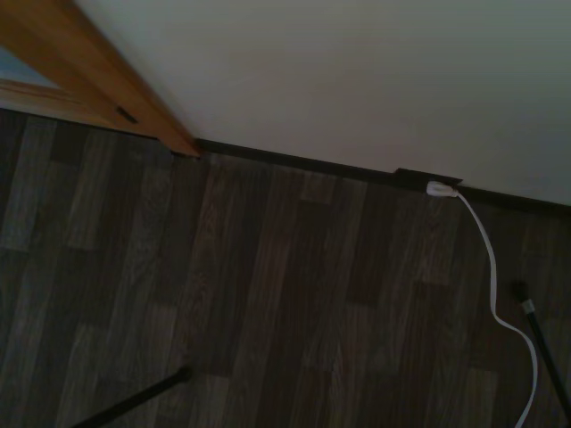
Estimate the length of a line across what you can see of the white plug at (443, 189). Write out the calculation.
True size ≈ 6.7 cm
Edges: (426, 187), (458, 192)
Size in pixels = √((458 − 426)² + (192 − 187)²) = 32 px
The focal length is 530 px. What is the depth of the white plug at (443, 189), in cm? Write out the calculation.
Distance from the camera = focal length × true size ÷ size in pixels = 530 × 6.7 ÷ 32 = 111.0 cm
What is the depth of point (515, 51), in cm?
46.1
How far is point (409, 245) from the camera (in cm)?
116.0
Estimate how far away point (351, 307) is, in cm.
115.4
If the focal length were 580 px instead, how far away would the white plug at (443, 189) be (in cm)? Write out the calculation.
Distance from the camera = focal length × true size ÷ size in pixels = 580 × 6.7 ÷ 32 = 121.4 cm
